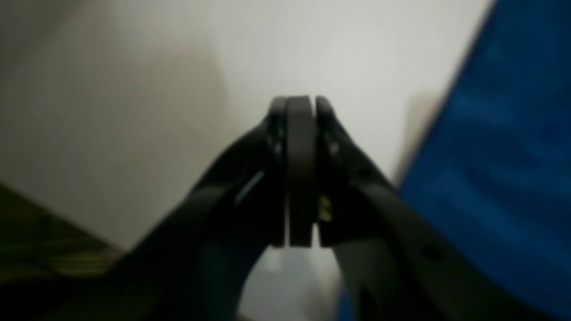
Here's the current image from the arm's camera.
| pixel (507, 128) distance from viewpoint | 15 cm. |
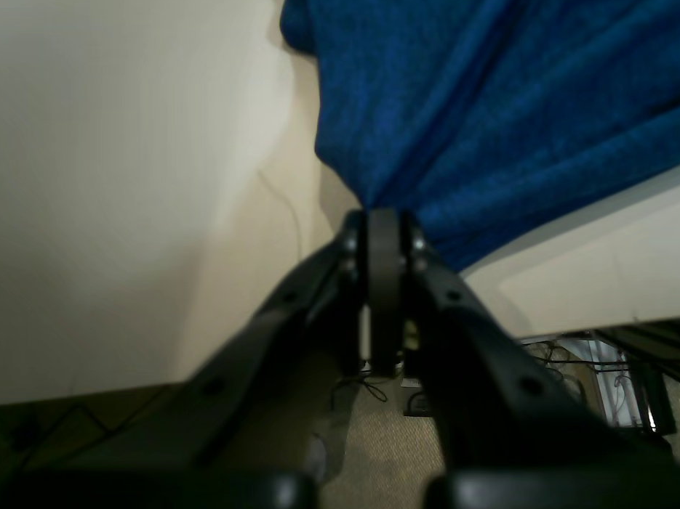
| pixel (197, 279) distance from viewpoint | 20 cm. |
